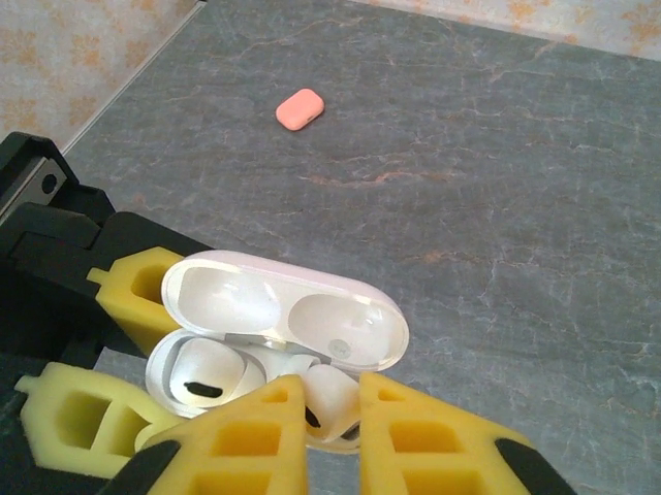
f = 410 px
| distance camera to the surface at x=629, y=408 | 0.32 m. |
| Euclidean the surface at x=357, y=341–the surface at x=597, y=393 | 0.33 m. |
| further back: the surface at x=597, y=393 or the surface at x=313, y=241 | The surface at x=313, y=241. |
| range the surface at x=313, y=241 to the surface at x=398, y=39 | 0.33 m. |
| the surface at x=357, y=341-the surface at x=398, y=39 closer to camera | The surface at x=357, y=341. |
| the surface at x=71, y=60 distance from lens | 0.63 m. |
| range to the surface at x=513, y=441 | 0.06 m. |
